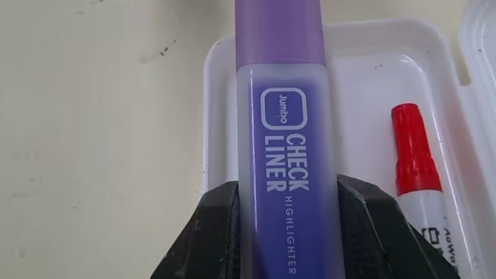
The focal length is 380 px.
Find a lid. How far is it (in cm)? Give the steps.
Position in the image: (278, 13)
Edge pixels: (236, 17), (320, 12)
Size in pixels = √((320 - 236)² + (17 - 12)²) = 84 px
Real size ≈ 2.3 cm
Distance from the camera = focal length · real size / size in pixels = 380 · 2.3 / 84 = 10.4 cm
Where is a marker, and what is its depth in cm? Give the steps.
Position in the image: (420, 199)
Edge pixels: (397, 194), (440, 184)
Size in pixels = √((440 - 397)² + (194 - 184)²) = 44 px
Real size ≈ 1.4 cm
Distance from the camera = focal length · real size / size in pixels = 380 · 1.4 / 44 = 12.1 cm
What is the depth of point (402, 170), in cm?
12.7
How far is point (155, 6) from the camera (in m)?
0.175
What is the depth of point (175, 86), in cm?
15.6
